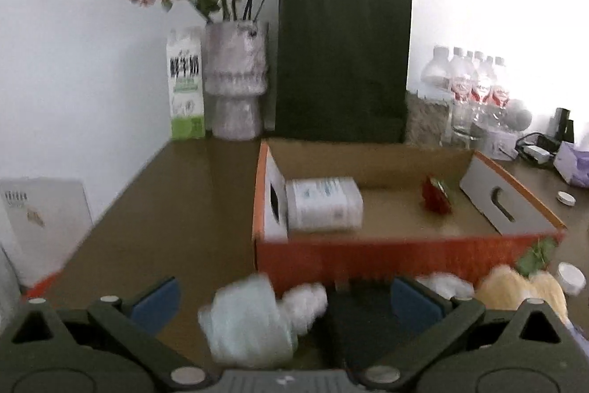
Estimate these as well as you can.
Input: To land on the crumpled white bag at pixel (247,328), should the cotton swab pack move up or down on screen?
Output: Down
Input: To get the red flower clip over to the crumpled white bag at pixel (247,328), would it have to move closer to the camera or farther from the camera?
Output: Closer
Input: Estimate the width of the cotton swab pack: is it below 7 inches? Reply YES or NO.
Output: YES
Input: right or left: where does the orange cardboard box at pixel (400,255) have to go to get to the crumpled white bag at pixel (247,328)?
Output: Left
Input: In the wrist camera image, does the red flower clip need to be moved right or left to be at the cotton swab pack?
Output: Left
Input: Which way in the image, up or down, should the robot move the crumpled white bag at pixel (247,328) to put it at the orange cardboard box at pixel (400,255)?
Output: Up
Input: In the image, is the orange cardboard box at pixel (400,255) up or down from the red flower clip?
Output: Down
